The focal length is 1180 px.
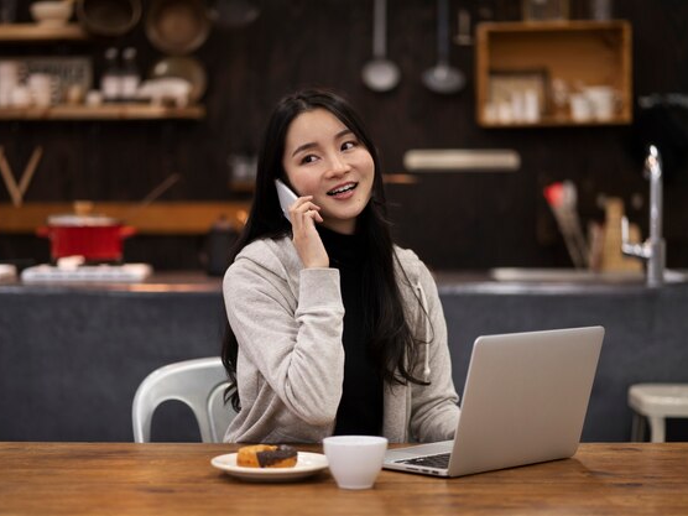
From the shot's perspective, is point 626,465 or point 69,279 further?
point 69,279

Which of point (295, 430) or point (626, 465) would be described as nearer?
point (626, 465)

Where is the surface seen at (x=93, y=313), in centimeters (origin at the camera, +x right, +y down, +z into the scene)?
(-78, 17, 367)

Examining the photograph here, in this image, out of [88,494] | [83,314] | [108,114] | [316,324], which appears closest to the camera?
[88,494]

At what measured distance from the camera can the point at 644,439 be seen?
3568 millimetres

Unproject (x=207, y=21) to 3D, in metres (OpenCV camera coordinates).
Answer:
(-0.63, -1.10, 5.46)

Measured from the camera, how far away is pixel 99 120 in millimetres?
5629

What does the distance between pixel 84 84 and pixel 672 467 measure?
4.36 metres

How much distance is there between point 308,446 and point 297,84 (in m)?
3.84

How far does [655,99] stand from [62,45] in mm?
2797

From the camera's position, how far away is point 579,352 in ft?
5.68

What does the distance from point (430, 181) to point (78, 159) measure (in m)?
1.69

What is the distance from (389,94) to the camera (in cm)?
552

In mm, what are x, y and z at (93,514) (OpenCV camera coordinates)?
(-304, 311, 1428)

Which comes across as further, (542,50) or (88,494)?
(542,50)

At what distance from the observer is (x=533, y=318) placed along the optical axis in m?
3.63

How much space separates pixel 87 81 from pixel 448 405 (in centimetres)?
382

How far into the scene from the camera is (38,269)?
4.11 meters

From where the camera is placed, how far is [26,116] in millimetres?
5448

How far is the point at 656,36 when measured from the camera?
5.46m

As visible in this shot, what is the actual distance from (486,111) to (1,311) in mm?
2503

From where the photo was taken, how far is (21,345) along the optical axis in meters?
3.68

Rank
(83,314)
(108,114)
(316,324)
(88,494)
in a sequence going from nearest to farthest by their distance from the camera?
(88,494)
(316,324)
(83,314)
(108,114)
